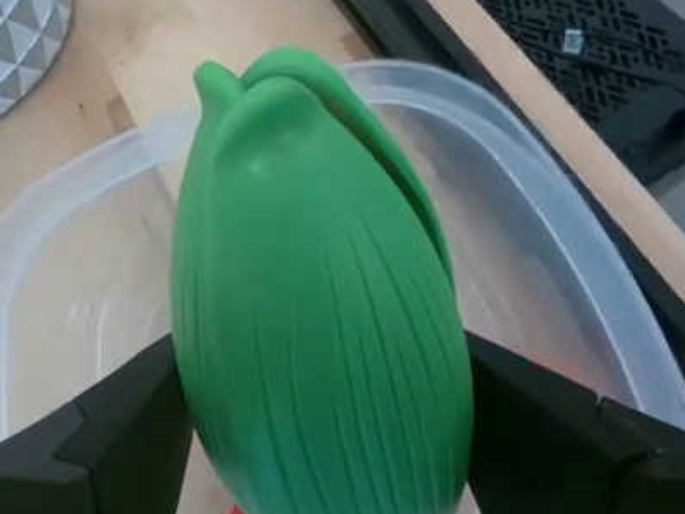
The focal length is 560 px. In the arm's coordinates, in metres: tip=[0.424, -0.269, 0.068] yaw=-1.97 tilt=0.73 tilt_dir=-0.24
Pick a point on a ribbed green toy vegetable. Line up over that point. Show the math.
Ribbed green toy vegetable: at (317, 284)
Spot straight below the gripper: (317, 349)
Offset right in the image ≈ 0.002 m
Offset up in the image ≈ 0.001 m
Image right, in the arm's axes = (cos(yaw), sin(yaw)) = (cos(-1.97), sin(-1.97)) = (-0.389, -0.921)
Image up, in the arm's axes = (-sin(yaw), cos(yaw)) = (0.921, -0.389)
Move = offset right * image right + offset up * image up = 0.002 * (-0.389, -0.921) + 0.001 * (0.921, -0.389) = (0.000, -0.002) m
New position = tip + move = (0.424, -0.269) + (0.000, -0.002) = (0.424, -0.271) m
Length of the move = sqrt(0.000^2 + (-0.002)^2) = 0.002 m
Lined up before the move (within 0.02 m)? 0.002 < 0.02, so yes
